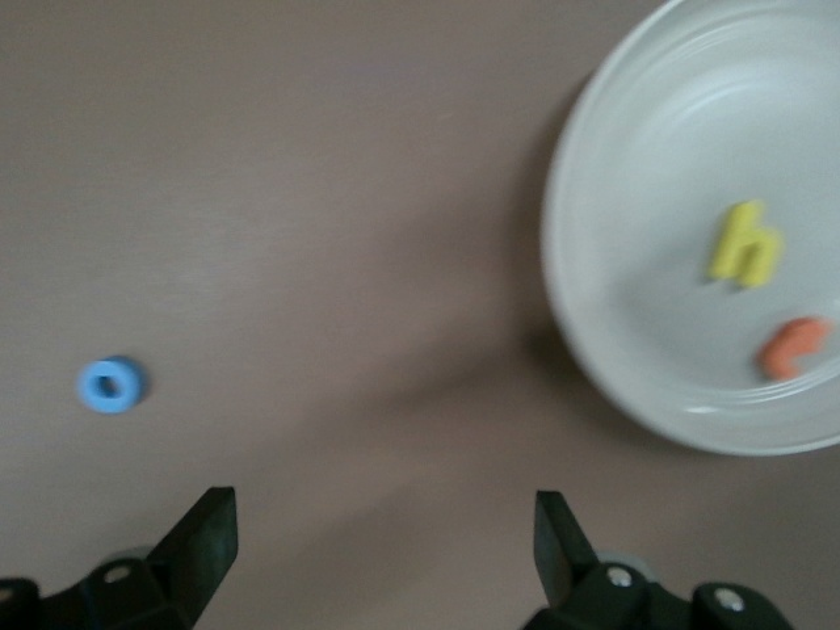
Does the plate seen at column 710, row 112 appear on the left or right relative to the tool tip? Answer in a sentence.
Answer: Horizontally, the plate seen at column 710, row 112 is offset from the gripper to the right.
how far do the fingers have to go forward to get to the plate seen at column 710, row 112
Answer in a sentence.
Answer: The along-axis distance from the fingertips to the plate seen at column 710, row 112 works out to 6.4 centimetres.
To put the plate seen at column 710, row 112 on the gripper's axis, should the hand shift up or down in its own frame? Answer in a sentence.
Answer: In the gripper's own frame, pointing straight at the plate seen at column 710, row 112 requires the gripper to move up.
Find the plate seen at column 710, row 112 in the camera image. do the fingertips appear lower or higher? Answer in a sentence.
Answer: In the camera image, the fingertips appear lower than the plate seen at column 710, row 112.
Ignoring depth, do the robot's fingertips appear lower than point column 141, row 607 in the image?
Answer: No.
